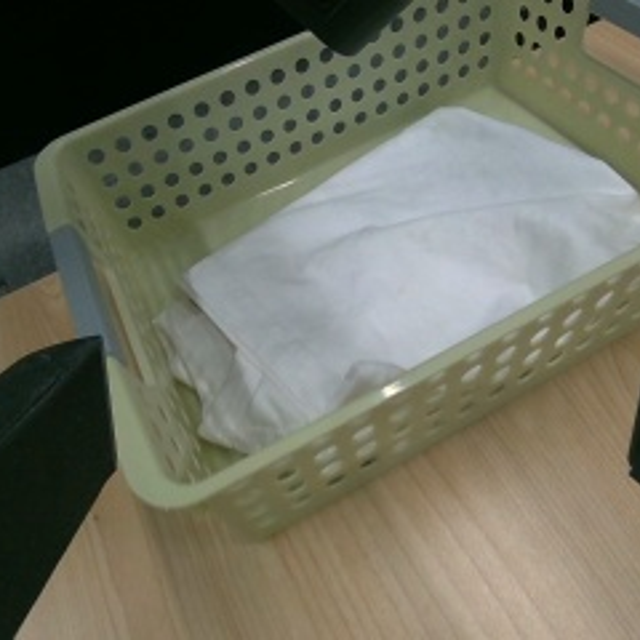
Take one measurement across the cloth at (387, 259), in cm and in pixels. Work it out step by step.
True size ≈ 22.9 cm
Opposite edges: (178, 375), (582, 152)
Size in the image = √((582 − 178)² + (375 − 152)²) = 461 px
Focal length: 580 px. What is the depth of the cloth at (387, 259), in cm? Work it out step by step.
Distance from the camera = focal length × true size ÷ size in the image = 580 × 22.9 ÷ 461 = 28.8 cm
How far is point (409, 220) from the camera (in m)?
0.29
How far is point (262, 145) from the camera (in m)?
0.33
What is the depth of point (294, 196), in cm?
35.0
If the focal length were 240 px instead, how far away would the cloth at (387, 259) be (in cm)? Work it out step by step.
Distance from the camera = focal length × true size ÷ size in the image = 240 × 22.9 ÷ 461 = 11.9 cm
